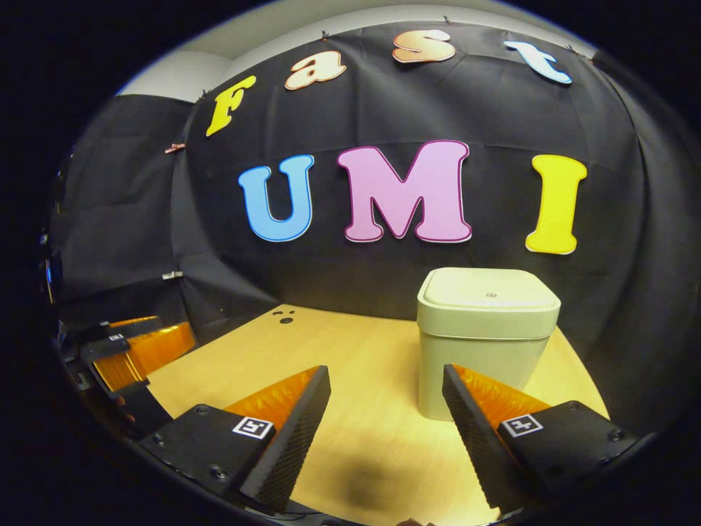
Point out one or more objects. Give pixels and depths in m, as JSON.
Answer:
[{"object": "pale green garbage bin", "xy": [487, 332], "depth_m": 0.229}, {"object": "wooden desktop", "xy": [369, 364], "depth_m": 0.548}]

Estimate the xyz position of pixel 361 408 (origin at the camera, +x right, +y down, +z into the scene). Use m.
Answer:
(0.010, 0.336, 0.396)

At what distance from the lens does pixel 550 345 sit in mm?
424

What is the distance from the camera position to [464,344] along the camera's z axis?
249 mm

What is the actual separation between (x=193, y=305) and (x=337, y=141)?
98.7 centimetres

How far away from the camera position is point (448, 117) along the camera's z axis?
446 mm

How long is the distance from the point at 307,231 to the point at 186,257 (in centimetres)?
59.7

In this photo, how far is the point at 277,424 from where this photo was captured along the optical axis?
0.074 metres

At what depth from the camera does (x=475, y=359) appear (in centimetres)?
24.7

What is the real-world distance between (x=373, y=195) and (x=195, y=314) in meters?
0.988

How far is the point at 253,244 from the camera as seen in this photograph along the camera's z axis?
82.6 cm

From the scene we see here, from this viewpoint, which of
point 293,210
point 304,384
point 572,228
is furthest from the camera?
point 293,210

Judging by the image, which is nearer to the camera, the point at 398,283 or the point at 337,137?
the point at 337,137

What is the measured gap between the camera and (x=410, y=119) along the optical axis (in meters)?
0.488

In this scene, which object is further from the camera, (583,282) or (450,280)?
(583,282)

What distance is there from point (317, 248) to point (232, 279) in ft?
1.612

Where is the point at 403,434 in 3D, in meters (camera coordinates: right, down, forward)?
(0.080, 0.347, 0.305)

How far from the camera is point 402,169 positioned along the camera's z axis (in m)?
0.550
